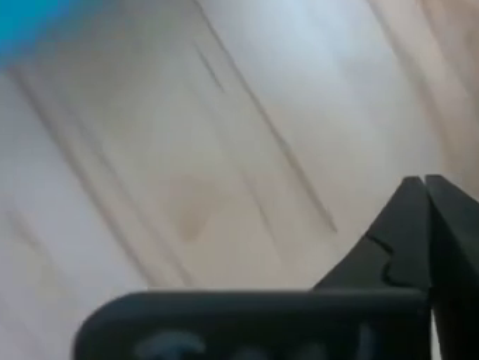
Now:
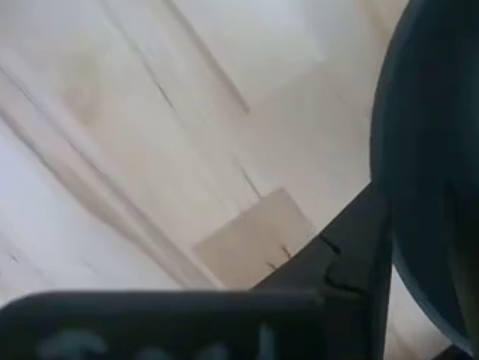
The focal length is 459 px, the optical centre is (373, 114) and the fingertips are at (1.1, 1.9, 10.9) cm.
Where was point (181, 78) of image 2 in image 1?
[280, 202]
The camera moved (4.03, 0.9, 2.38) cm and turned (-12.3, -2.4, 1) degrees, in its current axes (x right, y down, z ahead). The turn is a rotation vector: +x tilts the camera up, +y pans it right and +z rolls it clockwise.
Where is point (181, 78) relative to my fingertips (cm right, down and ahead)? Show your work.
In image 1: (280, 202)
Lens distortion: small
With the camera's turn undone = (280, 202) rotated by (12.3, 2.4, -1) degrees = (302, 104)
Shift in x = 302 - 181 = 121 px
Pixels from centre = 302 - 373 = -71 px
Depth = (focal length * move right - pixels from centre * move ahead) / shift = (459 * 4.03 - (-71) * 2.38) / 121 = (1849.77 - (-168.98)) / 121 = 2018.75 / 121 = 16.7 cm
Right of the camera = (x - centre x) * depth / focal length = (181 - 373) * 16.7 / 459 = -7.0 cm
Down from the camera = (y - centre y) * depth / focal length = (78 - 114) * 16.7 / 459 = -1.3 cm
Offset = (right, down, depth) - fingertips = (-7.0, -1.3, 16.7) - (1.1, 1.9, 10.9) = (-8.1, -3.2, 5.8) cm
Between the fingers? no
